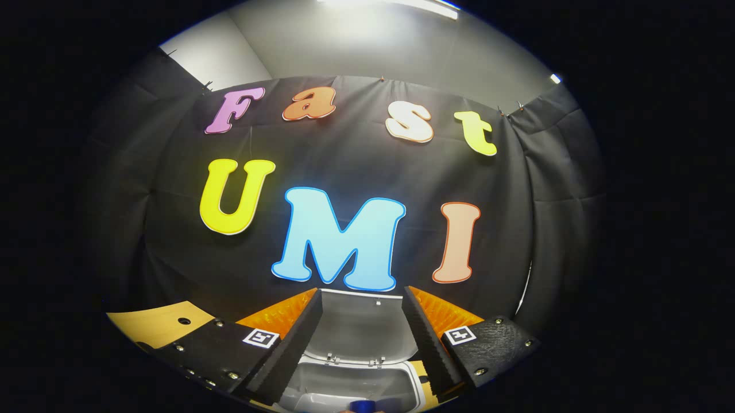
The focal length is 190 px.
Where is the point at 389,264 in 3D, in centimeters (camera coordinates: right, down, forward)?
(7.4, 16.7, 47.9)

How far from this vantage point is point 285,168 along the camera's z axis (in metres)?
0.521

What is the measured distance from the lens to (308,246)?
47.1 cm

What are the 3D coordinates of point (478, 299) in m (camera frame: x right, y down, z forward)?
(0.413, 0.359, 0.482)

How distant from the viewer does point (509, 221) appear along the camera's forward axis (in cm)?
53.4

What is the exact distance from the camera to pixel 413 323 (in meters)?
0.103

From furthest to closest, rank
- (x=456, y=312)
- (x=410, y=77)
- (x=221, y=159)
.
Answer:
(x=410, y=77), (x=221, y=159), (x=456, y=312)

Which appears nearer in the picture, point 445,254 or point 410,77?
point 445,254

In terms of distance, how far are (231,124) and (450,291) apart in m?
1.088

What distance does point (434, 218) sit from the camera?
0.522 m

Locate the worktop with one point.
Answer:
(154,323)

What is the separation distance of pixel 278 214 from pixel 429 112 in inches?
28.32

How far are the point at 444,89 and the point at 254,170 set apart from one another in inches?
39.81

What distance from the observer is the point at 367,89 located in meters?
0.628

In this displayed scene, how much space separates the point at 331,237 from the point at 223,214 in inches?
14.95

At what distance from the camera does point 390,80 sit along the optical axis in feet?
2.157

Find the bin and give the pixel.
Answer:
[349,384]

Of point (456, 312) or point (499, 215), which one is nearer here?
point (456, 312)

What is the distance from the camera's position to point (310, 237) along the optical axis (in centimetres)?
47.5
